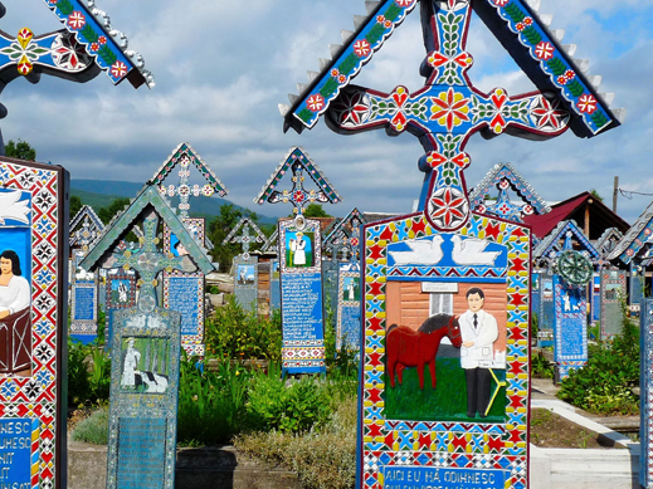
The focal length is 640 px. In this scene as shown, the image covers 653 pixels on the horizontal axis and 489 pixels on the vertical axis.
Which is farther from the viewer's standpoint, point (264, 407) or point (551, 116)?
point (264, 407)

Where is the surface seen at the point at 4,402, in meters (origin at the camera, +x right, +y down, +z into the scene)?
(-1.68, 0.83, 3.19)

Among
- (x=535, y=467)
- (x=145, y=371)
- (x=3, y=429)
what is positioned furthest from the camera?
(x=535, y=467)

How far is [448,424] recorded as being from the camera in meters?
3.63

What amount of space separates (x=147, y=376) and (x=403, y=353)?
2.67 m

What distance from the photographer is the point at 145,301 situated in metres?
5.44

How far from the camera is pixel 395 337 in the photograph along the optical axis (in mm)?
3596

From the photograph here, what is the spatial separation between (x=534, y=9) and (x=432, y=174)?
1.03 metres

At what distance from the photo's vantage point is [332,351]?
11.9m

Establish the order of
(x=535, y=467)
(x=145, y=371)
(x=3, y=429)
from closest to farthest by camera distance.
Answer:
(x=3, y=429)
(x=145, y=371)
(x=535, y=467)

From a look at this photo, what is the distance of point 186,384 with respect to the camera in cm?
810

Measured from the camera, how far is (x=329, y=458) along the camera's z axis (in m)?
6.21

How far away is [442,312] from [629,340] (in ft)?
31.3

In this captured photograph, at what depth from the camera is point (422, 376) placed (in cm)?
359

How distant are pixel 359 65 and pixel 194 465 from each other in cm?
422

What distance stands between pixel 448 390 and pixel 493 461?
0.46 metres

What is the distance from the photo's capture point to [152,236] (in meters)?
5.70

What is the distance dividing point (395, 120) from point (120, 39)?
155cm

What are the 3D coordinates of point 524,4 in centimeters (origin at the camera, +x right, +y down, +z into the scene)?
(105, -130, 364)

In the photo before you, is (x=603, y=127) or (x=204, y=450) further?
(x=204, y=450)

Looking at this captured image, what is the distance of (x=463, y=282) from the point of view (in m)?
3.63

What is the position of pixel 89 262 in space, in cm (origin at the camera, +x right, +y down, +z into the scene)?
(-231, 17, 606)

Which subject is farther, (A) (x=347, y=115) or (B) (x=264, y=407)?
(B) (x=264, y=407)
